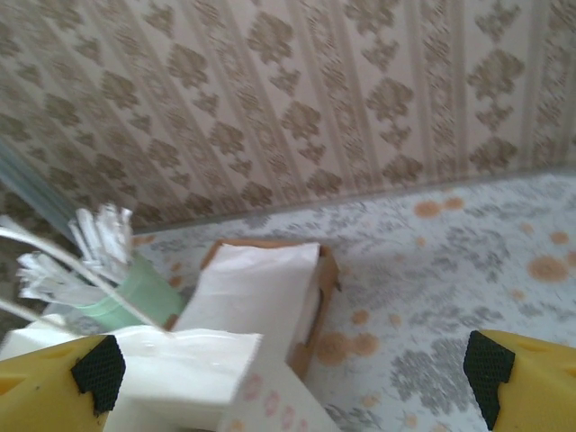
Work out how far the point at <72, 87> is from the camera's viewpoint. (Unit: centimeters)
Approximately 60.2 centimeters.
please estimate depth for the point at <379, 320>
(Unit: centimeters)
Approximately 45.8 centimeters.
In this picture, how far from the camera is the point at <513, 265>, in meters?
0.446 meters from the camera.
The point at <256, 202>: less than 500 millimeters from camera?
No.
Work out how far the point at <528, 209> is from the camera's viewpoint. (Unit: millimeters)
The depth is 497 millimeters.
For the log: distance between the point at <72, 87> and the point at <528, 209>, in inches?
~29.8 inches
